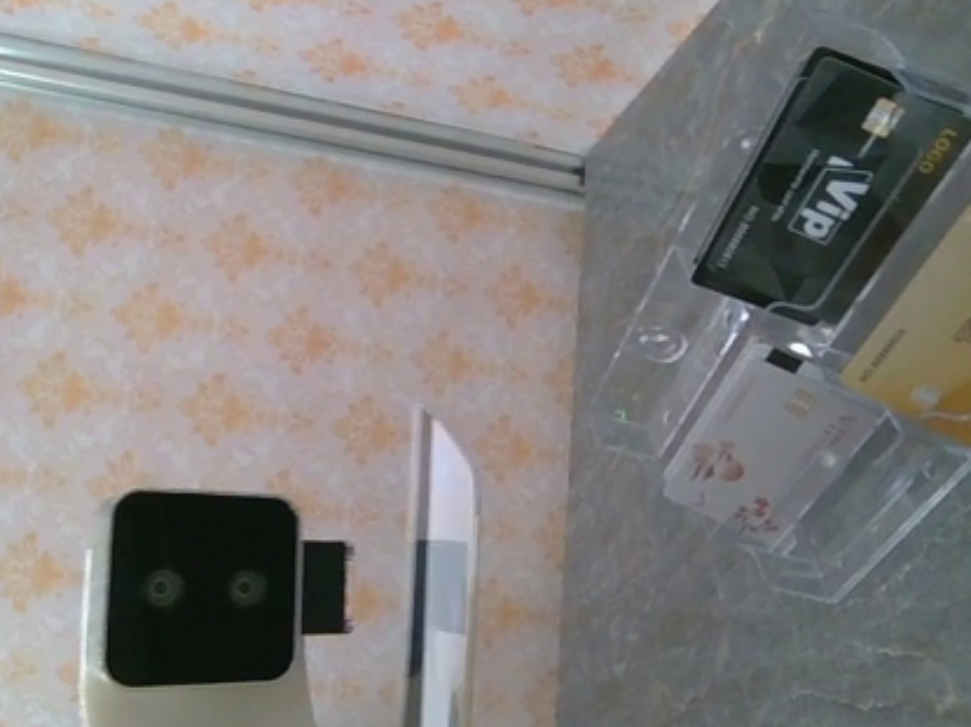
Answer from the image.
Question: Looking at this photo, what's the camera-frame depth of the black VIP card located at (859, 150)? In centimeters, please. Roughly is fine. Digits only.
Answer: 30

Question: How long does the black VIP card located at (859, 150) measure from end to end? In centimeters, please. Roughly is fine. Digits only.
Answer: 9

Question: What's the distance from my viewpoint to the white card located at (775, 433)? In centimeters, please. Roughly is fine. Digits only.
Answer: 37

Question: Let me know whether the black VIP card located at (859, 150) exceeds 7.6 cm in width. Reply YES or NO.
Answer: NO

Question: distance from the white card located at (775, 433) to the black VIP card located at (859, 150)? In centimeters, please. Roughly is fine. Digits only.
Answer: 11

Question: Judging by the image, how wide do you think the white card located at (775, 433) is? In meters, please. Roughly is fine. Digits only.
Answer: 0.06

